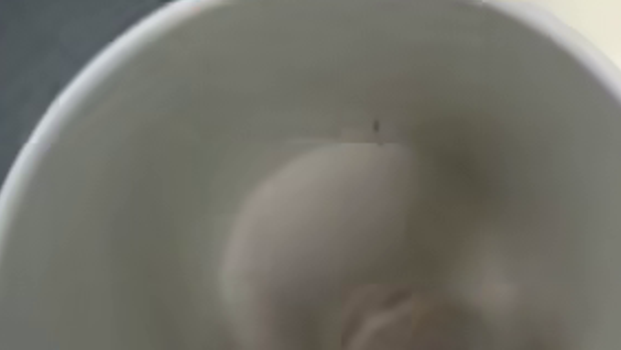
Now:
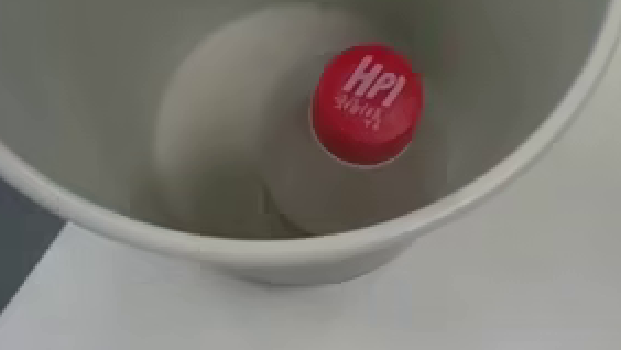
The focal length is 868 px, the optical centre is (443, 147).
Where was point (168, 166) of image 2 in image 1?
[239, 311]
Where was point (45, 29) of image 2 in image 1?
[126, 317]
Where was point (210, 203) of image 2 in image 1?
[281, 345]
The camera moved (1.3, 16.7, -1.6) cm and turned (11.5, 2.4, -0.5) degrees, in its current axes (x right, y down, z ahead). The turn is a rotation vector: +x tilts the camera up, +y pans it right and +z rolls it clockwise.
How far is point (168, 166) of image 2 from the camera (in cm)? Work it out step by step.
Match in image 1: (239, 311)
Lens distortion: small
With the camera's turn undone = (239, 311) rotated by (-11.5, -2.4, 0.5) degrees = (184, 502)
Parallax in y = 502 - 166 = 336 px
Pixels from centre = 502 - 147 = 355 px
Depth = (focal length × move down - pixels from centre × move ahead) / parallax = (868 × 16.7 - 355 × (-1.6)) / 336 = (14495.6 - (-568)) / 336 = 15063.6 / 336 = 44.8 cm
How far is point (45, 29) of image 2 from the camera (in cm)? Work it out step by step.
Match in image 1: (126, 317)
Lens distortion: small
With the camera's turn undone = (126, 317) rotated by (-11.5, -2.4, 0.5) degrees = (60, 509)
Parallax in y = 509 - 29 = 480 px
Pixels from centre = 509 - 147 = 362 px
Depth = (focal length × move down - pixels from centre × move ahead) / parallax = (868 × 16.7 - 362 × (-1.6)) / 480 = (14495.6 - (-579.2)) / 480 = 15074.8 / 480 = 31.4 cm
